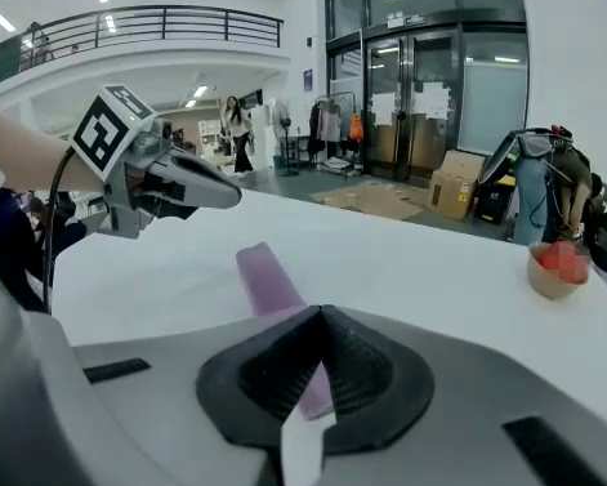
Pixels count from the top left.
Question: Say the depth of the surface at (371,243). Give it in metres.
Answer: about 0.352 metres

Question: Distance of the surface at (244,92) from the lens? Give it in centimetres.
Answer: about 546.7 centimetres

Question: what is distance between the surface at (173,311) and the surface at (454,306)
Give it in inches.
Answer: about 14.8 inches

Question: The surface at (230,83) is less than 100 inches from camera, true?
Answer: no

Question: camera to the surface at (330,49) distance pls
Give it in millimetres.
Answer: about 2792 millimetres

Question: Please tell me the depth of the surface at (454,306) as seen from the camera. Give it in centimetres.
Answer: about 21.3 centimetres

